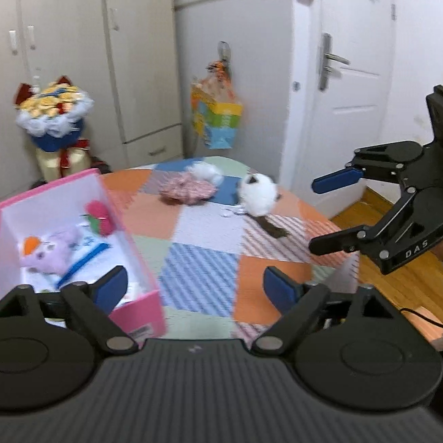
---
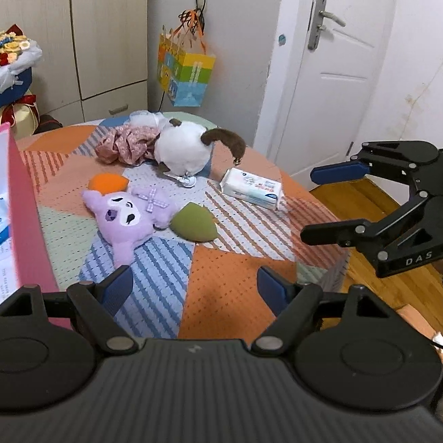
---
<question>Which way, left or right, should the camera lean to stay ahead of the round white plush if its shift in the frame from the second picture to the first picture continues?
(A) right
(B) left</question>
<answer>A</answer>
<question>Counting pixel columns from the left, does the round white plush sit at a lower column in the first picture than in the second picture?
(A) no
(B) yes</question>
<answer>A</answer>
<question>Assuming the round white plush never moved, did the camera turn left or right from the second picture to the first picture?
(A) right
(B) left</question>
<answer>B</answer>
